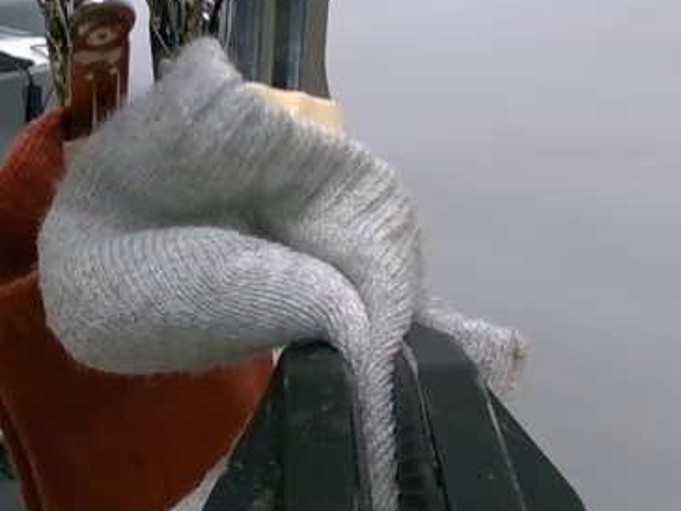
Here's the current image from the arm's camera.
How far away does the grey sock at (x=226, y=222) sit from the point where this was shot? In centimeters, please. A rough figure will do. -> It's 9 centimeters away.
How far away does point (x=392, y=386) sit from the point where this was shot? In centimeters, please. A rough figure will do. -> It's 8 centimeters away.
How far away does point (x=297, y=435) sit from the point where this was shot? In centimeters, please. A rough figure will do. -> It's 7 centimeters away.
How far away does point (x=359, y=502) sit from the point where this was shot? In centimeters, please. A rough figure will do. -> It's 6 centimeters away.
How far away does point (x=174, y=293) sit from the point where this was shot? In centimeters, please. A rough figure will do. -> It's 8 centimeters away.
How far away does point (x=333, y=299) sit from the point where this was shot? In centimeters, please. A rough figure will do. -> It's 8 centimeters away.
